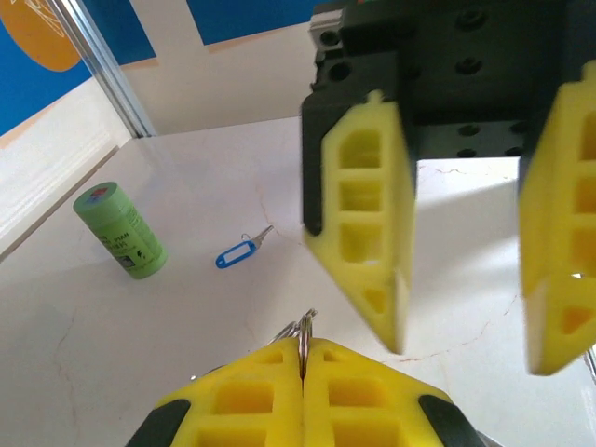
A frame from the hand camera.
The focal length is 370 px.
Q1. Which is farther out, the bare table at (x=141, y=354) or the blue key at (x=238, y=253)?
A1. It's the blue key.

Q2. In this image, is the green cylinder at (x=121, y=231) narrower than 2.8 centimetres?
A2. no

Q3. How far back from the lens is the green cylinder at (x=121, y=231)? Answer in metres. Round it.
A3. That's 0.38 metres.

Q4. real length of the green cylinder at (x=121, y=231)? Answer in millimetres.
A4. About 115 millimetres, I think.

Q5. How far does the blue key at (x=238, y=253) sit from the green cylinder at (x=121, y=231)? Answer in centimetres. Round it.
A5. Estimated: 13 centimetres.

